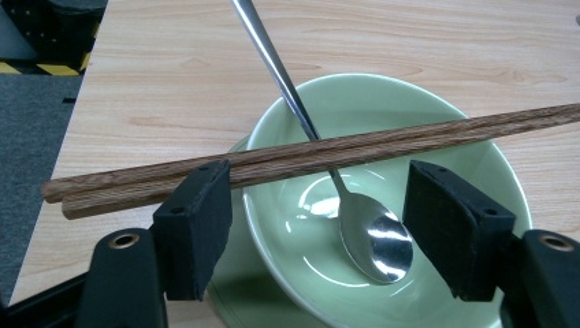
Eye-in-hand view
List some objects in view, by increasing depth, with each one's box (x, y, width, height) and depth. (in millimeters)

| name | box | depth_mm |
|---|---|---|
| brown wooden chopstick | [44, 104, 536, 115] | 107 |
| silver metal spoon | [233, 0, 180, 283] | 144 |
| light green bowl | [243, 74, 288, 254] | 167 |

